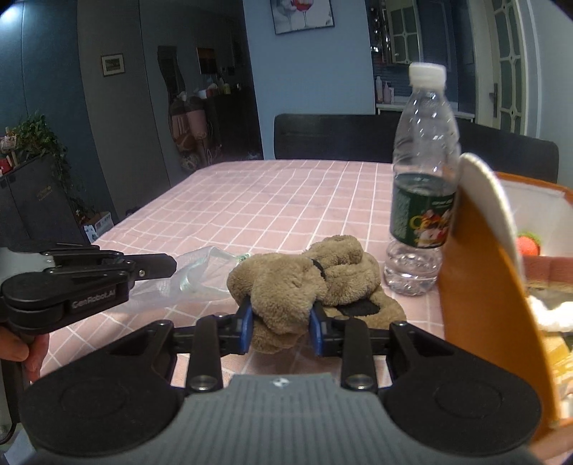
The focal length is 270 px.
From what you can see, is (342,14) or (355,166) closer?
(355,166)

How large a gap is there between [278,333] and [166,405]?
89 millimetres

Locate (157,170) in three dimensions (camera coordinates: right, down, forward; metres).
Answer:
(-1.267, -0.724, 2.430)

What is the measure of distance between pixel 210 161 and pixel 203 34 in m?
1.752

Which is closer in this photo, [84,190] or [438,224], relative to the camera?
[438,224]

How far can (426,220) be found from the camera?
8.05 inches

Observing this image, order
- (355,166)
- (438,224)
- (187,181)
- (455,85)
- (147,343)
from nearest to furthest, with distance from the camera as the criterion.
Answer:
(147,343), (438,224), (355,166), (187,181), (455,85)

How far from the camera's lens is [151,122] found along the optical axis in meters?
2.230

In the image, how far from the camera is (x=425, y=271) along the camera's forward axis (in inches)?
9.24

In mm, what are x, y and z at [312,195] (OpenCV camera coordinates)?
(54, -86, 494)

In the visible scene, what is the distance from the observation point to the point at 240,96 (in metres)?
3.030

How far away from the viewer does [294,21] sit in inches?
55.33

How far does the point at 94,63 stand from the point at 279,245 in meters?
2.384

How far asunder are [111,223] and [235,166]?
4.492 feet

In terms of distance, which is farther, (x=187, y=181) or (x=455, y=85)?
(x=455, y=85)

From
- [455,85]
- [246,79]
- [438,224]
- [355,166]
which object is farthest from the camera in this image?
[246,79]

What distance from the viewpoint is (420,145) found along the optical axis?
184 mm

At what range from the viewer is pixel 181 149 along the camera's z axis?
2590 mm

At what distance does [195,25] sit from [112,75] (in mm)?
1434

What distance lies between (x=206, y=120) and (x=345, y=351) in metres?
3.064

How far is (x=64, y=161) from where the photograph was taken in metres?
1.260

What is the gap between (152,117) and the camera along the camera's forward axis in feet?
7.298

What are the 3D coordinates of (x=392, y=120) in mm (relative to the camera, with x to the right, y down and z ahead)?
(291, -326, 628)
